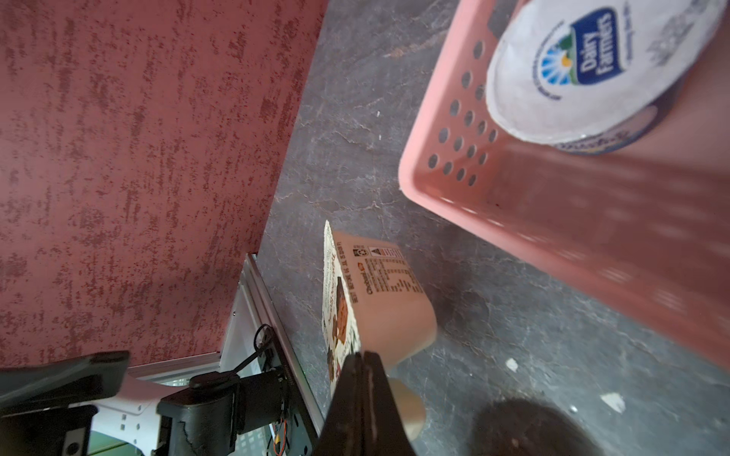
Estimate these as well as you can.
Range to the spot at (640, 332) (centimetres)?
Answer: 12.9 cm.
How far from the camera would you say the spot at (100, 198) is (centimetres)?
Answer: 42.7 cm.
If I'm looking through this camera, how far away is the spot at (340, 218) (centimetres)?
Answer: 33.7 cm.
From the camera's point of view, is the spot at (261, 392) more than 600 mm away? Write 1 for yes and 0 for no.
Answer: 0
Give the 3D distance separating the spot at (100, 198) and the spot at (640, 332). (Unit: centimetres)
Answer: 65.6 cm.
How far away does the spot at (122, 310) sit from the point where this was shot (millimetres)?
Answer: 516 mm.
